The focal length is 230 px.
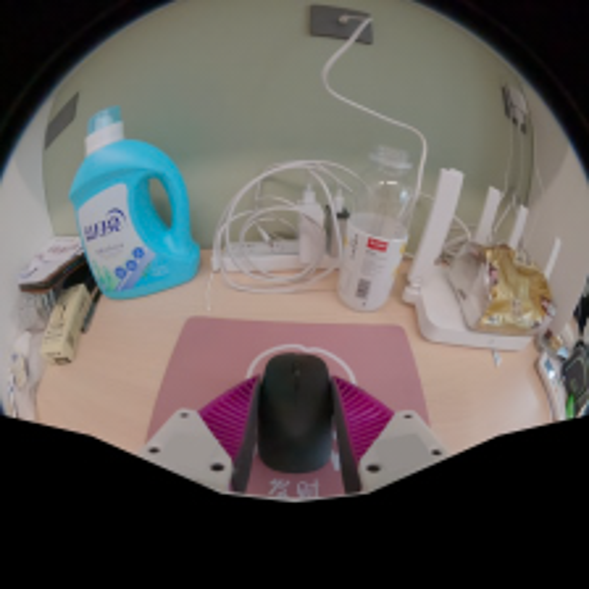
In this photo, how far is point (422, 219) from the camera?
0.325m

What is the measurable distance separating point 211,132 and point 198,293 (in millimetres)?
229

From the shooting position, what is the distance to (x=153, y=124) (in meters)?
0.221

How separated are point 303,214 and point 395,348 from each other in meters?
0.180

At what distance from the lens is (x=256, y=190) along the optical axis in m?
0.309

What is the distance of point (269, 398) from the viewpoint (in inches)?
5.07

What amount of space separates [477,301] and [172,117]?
1.541 feet

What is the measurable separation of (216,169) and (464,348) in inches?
16.41

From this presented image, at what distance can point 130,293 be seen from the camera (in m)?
0.266

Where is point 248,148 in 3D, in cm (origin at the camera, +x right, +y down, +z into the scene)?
(-6.4, -20.0, 26.7)

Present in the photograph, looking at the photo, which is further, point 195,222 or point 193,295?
point 195,222

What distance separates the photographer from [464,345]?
0.229 m

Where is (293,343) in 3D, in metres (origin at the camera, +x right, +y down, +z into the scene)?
(-0.002, 0.051, 0.235)

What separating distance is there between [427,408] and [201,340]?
246mm

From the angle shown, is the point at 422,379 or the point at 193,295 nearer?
the point at 422,379

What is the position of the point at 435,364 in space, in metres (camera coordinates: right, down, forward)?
(0.157, 0.079, 0.214)

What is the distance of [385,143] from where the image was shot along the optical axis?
0.834 feet

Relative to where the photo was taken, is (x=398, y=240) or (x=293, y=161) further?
(x=293, y=161)

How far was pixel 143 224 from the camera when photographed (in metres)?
0.229

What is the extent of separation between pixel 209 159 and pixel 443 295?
37.1 cm

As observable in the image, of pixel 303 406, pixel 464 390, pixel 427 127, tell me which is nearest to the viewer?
pixel 303 406

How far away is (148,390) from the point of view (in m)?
0.181

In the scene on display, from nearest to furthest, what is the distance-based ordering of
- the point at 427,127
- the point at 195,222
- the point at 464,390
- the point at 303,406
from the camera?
the point at 303,406 < the point at 464,390 < the point at 427,127 < the point at 195,222
